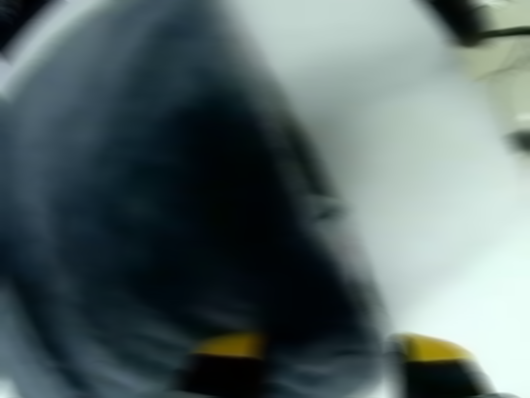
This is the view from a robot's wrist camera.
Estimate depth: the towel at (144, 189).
12.8 cm.
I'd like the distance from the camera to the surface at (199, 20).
13.9 cm.
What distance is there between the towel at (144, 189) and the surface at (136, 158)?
1.9 cm.
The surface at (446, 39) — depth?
14.2 cm.
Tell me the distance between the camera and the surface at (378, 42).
14.3 cm.
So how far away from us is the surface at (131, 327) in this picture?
12.1 cm.
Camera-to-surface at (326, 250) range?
11.8 cm.
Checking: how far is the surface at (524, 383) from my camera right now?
10.5 cm.
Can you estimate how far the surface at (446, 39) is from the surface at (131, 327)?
28.2 cm.
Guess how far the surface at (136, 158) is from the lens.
13.1 cm.
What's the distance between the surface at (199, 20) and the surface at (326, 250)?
15.7 cm.
